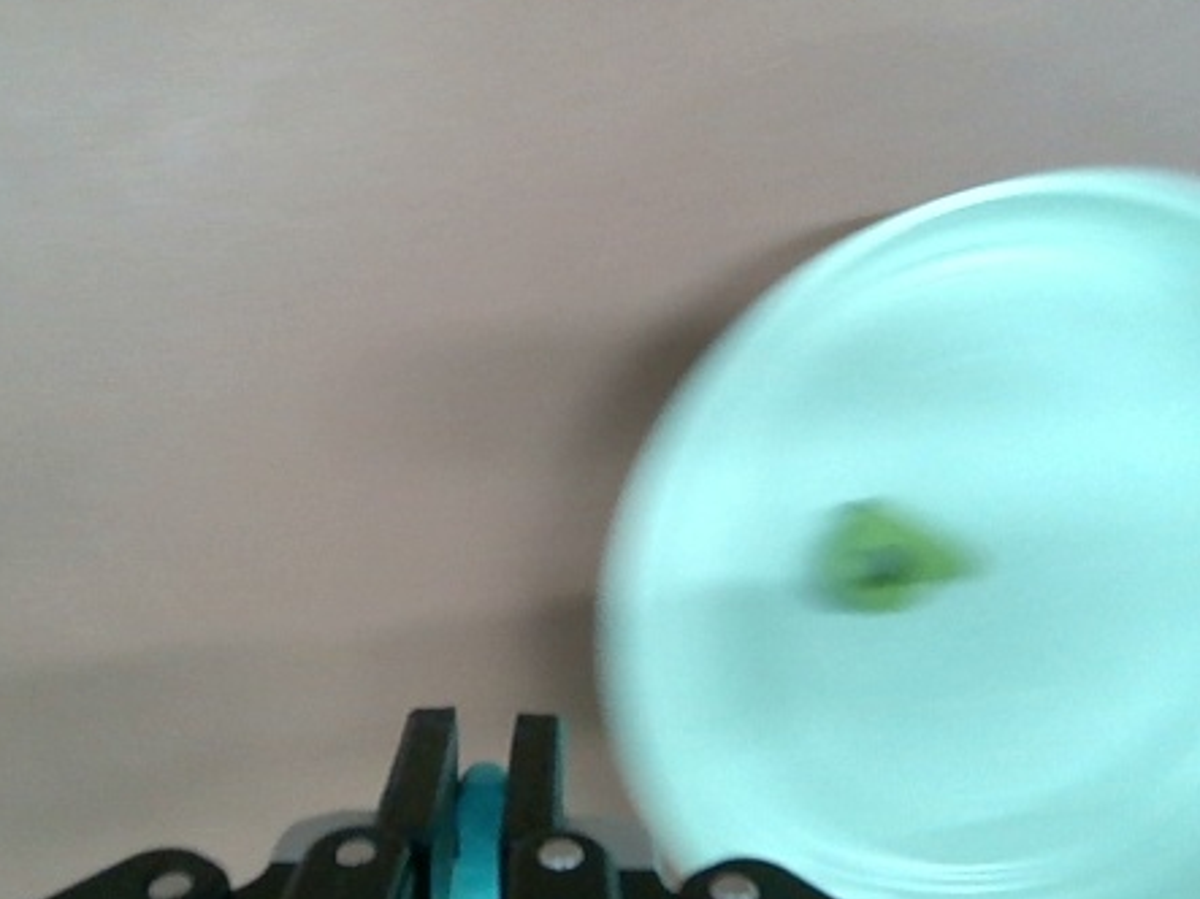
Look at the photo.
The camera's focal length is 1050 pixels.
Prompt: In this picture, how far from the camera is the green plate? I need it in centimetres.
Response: 26.8 centimeters

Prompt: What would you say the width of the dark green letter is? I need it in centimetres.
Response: 2.8 centimeters

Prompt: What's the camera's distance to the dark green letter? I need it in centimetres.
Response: 24.9 centimeters

